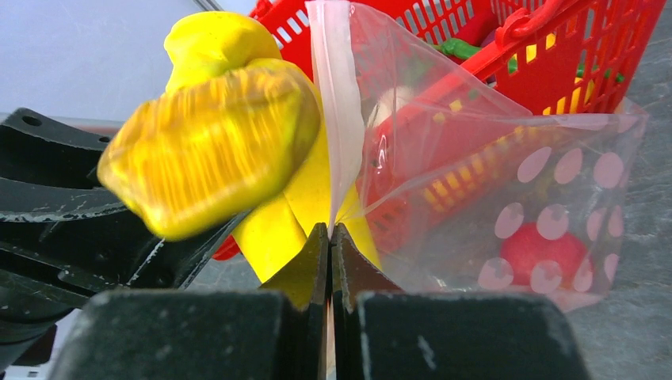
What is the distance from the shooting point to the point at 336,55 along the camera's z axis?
0.131 meters

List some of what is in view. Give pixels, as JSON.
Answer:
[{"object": "bag", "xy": [507, 198]}]

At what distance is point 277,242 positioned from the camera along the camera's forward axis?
164mm

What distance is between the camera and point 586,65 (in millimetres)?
287

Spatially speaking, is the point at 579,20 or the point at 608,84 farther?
the point at 608,84

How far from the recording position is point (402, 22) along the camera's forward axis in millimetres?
502

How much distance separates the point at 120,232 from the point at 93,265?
0.017m

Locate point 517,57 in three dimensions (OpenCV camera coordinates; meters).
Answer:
(0.134, -0.098, 0.249)

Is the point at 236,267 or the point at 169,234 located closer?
the point at 169,234

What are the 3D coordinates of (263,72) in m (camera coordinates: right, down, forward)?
(-0.018, -0.031, 0.089)

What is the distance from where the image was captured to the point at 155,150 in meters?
0.079

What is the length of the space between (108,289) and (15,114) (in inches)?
3.83

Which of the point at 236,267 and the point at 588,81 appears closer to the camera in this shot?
the point at 588,81

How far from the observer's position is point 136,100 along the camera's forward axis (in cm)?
75.7

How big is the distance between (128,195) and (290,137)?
0.040 m

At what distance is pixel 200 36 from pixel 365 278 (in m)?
0.090

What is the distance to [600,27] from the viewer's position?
25.6cm

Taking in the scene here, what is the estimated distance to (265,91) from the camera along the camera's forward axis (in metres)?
0.083
